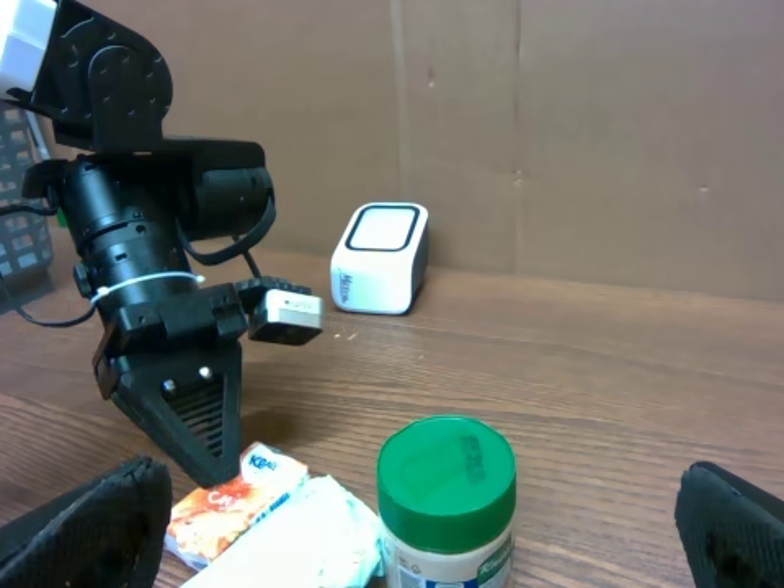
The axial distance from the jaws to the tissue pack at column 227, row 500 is 6.2 inches.
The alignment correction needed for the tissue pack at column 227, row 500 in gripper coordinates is 4.6 inches to the left and 6.6 inches down.
